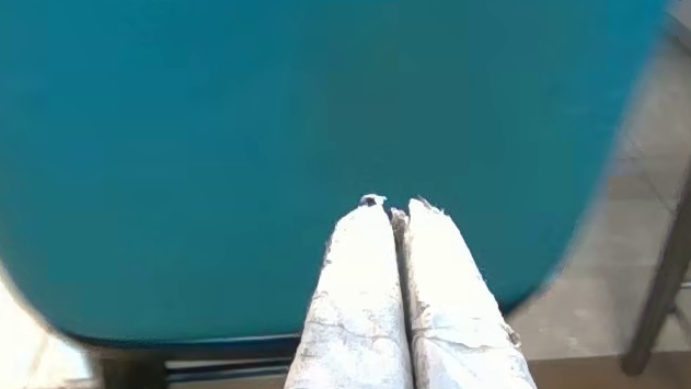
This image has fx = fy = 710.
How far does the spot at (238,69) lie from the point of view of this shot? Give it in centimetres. Around 30.0 cm
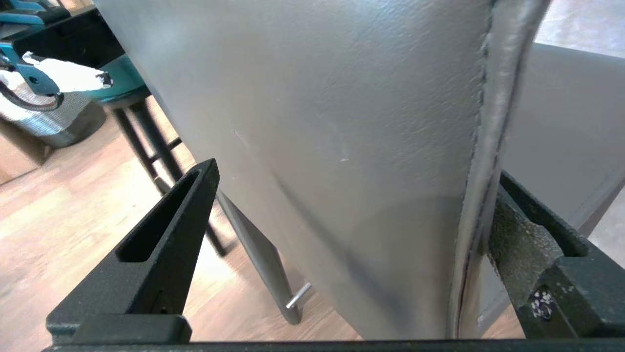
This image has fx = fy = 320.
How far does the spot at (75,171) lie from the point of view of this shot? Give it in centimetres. Around 157.2 cm
